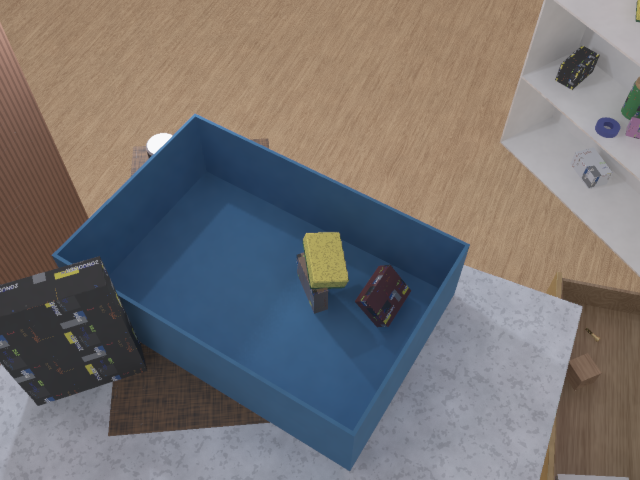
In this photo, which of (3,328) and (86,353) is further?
(86,353)

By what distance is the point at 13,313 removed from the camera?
0.985 meters

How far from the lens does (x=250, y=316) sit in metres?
1.315

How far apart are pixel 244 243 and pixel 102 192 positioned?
3.927 feet

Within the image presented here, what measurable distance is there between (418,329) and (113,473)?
557 millimetres

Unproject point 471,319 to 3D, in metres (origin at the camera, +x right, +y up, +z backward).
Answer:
(0.287, -0.151, -1.319)

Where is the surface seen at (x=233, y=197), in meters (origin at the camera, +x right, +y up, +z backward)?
(-0.184, 0.090, -1.479)

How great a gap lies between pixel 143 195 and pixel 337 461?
0.616m

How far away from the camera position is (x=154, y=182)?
1360 millimetres

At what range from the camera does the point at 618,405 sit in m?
1.596

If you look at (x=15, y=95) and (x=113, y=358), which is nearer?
(x=113, y=358)

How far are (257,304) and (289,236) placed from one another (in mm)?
169

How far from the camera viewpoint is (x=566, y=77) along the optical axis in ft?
7.375

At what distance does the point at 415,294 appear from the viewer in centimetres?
134.4

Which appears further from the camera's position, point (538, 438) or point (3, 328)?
point (538, 438)

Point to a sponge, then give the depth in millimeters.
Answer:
(325, 260), 1267 millimeters

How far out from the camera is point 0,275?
5.535 ft

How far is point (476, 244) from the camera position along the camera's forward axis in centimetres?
230.7
